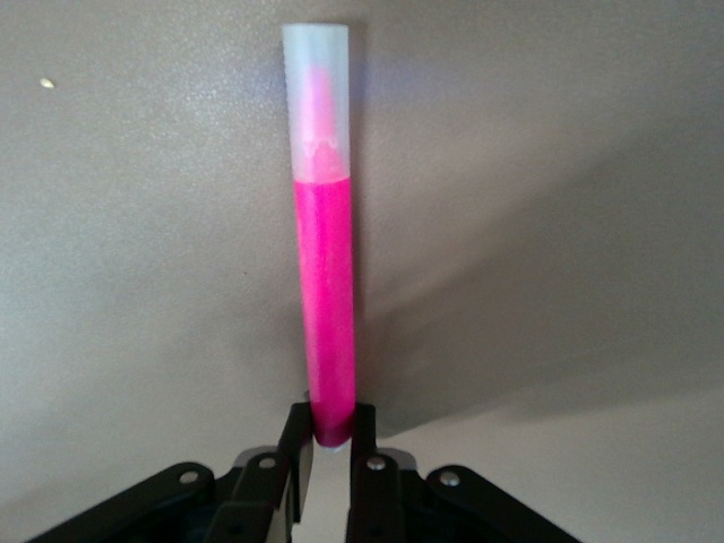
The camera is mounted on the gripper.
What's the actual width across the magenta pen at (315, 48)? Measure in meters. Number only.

0.015

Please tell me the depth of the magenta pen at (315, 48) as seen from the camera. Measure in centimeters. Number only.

10.0

